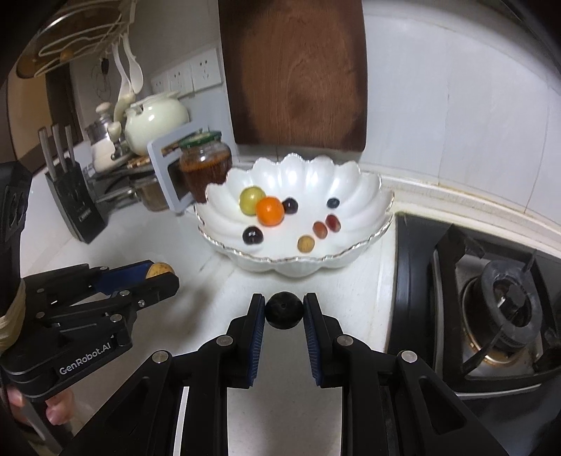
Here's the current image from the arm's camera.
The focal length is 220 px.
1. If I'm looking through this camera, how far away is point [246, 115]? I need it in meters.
0.375 m
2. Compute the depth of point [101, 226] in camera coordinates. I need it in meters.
0.432 m
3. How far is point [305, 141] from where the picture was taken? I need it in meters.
0.368 m
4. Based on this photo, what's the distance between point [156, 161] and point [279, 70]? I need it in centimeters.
27.1 cm
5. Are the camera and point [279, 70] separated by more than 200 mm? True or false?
true
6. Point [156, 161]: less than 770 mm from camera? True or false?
true
